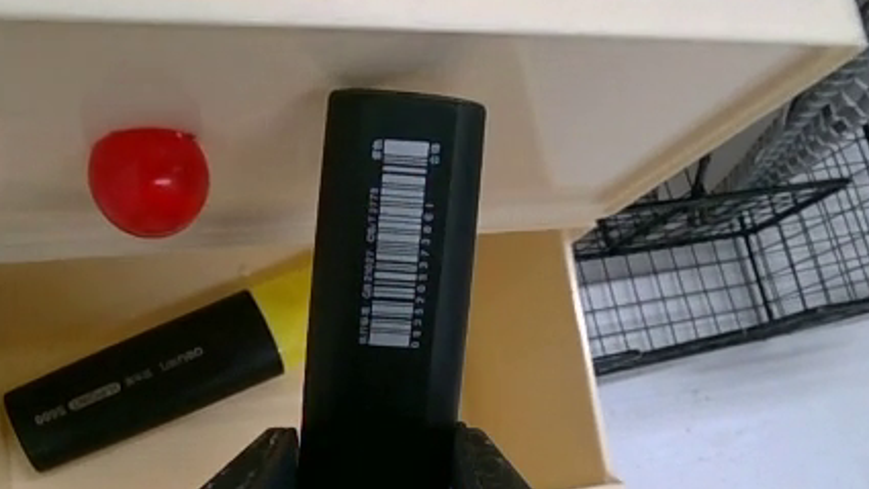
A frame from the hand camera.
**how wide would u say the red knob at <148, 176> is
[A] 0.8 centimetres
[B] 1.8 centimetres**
[B] 1.8 centimetres

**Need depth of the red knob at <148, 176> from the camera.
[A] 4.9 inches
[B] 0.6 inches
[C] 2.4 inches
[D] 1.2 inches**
[A] 4.9 inches

